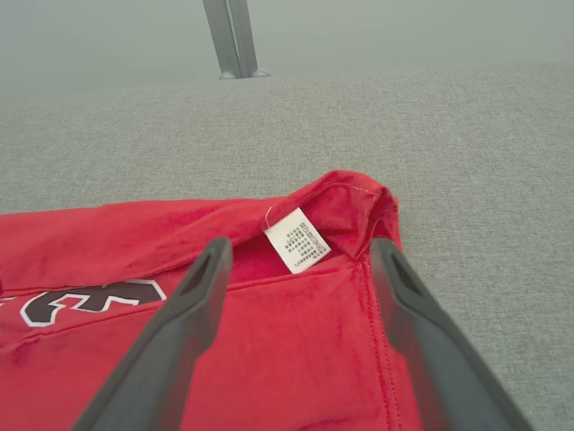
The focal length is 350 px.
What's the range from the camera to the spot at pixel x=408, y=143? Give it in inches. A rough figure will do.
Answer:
11 in
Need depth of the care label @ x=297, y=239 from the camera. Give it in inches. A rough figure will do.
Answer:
8 in
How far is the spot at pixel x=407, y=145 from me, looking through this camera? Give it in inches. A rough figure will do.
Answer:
11 in
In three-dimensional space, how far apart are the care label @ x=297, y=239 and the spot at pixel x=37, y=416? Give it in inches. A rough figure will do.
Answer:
6 in
